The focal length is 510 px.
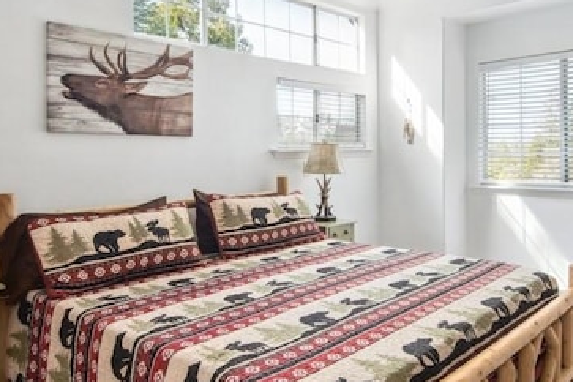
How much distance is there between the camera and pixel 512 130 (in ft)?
15.2

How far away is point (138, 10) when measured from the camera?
3386 millimetres

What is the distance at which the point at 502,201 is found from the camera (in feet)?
15.4

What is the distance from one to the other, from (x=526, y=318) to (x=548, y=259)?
8.51ft

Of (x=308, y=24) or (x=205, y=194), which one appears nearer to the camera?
(x=205, y=194)

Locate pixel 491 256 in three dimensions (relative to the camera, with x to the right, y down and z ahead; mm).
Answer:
(1980, 626, 4814)

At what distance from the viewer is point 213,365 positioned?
5.21 feet

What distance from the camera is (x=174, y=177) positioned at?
3.51 m

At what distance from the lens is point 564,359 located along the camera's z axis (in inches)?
96.0

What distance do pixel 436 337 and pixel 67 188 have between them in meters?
2.24

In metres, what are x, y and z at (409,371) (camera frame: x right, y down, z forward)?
(0.37, 0.54, 1.54)

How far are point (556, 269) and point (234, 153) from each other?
119 inches

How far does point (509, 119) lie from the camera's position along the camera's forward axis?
15.2 ft

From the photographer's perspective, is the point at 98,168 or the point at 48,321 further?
the point at 98,168

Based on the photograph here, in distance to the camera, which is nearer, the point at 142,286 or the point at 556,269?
the point at 142,286

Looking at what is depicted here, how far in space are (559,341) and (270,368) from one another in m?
1.49

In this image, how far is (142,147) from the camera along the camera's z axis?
11.0 ft

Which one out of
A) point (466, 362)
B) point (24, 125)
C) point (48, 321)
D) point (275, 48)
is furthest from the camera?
point (275, 48)

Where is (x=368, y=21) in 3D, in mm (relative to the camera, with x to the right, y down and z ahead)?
(819, -1687, 4925)

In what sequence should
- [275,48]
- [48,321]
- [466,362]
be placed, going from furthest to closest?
1. [275,48]
2. [48,321]
3. [466,362]

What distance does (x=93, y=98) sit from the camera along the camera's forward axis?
3.09m

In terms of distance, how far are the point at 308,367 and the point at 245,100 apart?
2.67 m

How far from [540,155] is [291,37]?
8.16 feet
